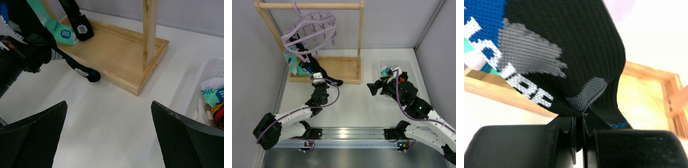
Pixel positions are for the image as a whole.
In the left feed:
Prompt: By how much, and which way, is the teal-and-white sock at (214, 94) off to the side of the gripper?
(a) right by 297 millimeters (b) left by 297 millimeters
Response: (a)

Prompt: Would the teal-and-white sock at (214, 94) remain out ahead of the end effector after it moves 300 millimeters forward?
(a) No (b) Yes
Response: (a)

